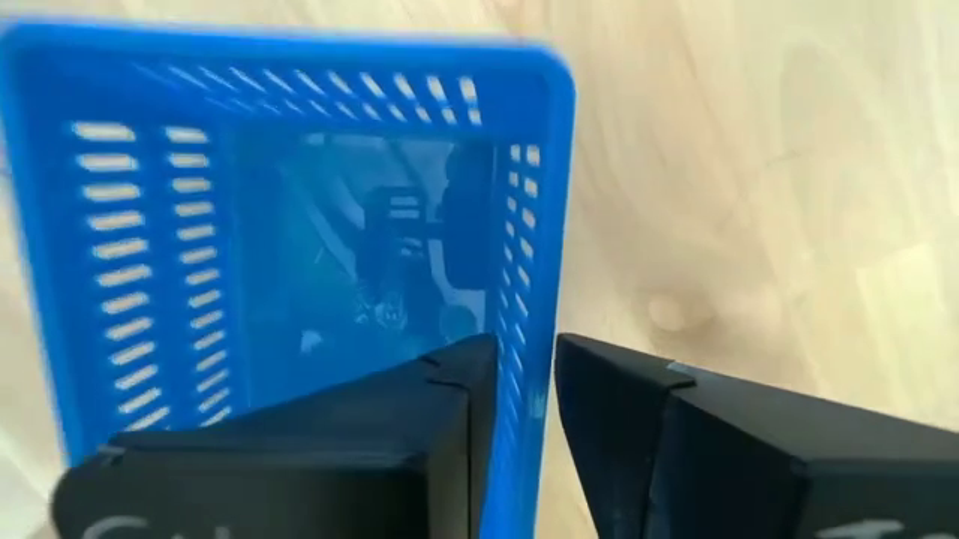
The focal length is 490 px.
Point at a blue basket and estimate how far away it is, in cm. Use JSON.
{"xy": [291, 192], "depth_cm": 16.0}
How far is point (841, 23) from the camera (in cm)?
14.8
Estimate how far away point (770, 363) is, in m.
0.169
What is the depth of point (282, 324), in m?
0.171
